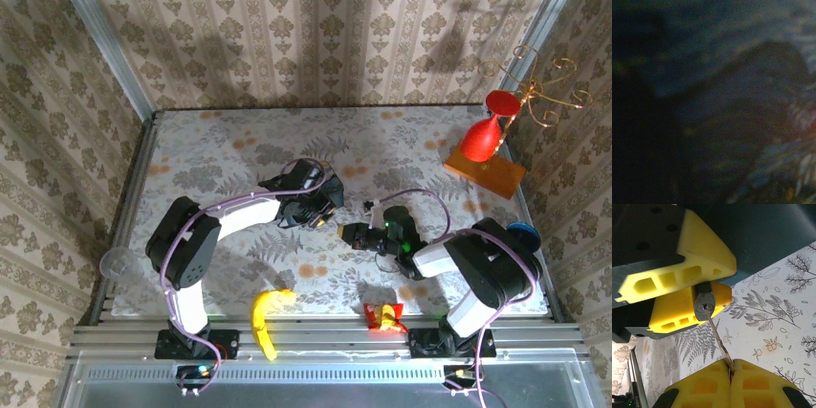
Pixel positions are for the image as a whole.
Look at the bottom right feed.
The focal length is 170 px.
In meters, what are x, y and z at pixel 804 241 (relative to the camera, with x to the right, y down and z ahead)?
(0.052, -0.037, 0.091)

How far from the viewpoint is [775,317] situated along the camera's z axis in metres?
0.138

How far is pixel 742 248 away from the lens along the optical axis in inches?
4.25

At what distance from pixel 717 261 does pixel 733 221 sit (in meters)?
0.027

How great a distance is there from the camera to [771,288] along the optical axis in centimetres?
15.0

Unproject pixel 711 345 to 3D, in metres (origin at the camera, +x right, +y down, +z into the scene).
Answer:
(-0.003, 0.050, 0.210)

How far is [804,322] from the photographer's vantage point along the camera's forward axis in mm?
115

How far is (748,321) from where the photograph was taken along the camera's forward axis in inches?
6.49

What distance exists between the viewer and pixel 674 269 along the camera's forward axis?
79 millimetres

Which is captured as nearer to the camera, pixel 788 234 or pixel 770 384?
pixel 770 384

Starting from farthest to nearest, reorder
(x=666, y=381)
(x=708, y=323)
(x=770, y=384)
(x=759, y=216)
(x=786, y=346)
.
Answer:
(x=666, y=381) → (x=708, y=323) → (x=786, y=346) → (x=759, y=216) → (x=770, y=384)

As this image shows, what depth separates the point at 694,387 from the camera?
0.223ft

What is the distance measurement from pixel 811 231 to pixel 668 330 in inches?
4.42

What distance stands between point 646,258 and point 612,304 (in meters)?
0.031

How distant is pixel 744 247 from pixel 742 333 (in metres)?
0.091

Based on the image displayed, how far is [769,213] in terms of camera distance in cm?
8.3
